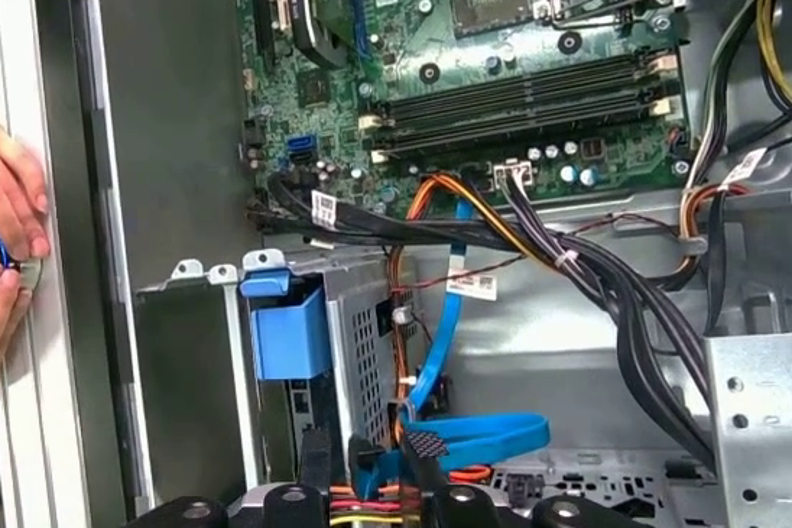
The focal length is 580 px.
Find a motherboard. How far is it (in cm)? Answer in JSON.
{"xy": [480, 31], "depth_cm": 31.5}
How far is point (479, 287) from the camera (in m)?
0.28
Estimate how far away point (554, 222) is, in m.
0.31
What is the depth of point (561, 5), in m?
0.30
